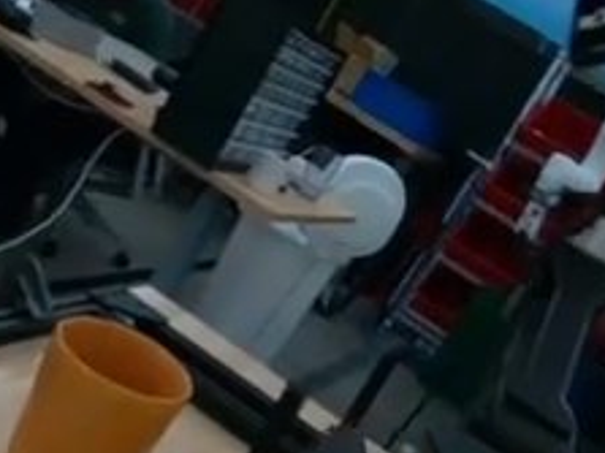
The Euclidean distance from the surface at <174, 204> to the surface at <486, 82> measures 4.8 feet.
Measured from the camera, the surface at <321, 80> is 7.8 feet away.
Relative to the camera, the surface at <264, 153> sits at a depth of 7.6 feet.
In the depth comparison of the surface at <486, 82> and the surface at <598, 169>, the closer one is the surface at <598, 169>.
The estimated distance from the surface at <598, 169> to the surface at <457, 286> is 5.0 feet.
